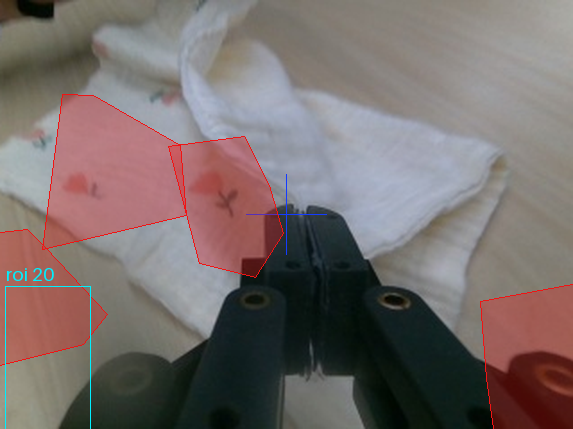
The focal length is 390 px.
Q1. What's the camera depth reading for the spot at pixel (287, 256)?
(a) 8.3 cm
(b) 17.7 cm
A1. (a)

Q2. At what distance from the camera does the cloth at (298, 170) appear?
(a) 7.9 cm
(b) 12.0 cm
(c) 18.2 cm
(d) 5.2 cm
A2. (c)

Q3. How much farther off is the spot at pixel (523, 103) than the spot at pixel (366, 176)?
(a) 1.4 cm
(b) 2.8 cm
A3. (b)

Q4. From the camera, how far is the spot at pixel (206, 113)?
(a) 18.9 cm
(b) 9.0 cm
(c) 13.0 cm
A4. (a)

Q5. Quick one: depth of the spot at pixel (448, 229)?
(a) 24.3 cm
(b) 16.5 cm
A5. (b)

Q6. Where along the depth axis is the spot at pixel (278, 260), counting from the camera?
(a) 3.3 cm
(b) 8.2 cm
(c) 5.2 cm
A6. (b)

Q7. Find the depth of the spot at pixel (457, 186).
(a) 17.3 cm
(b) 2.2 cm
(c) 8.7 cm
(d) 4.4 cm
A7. (a)

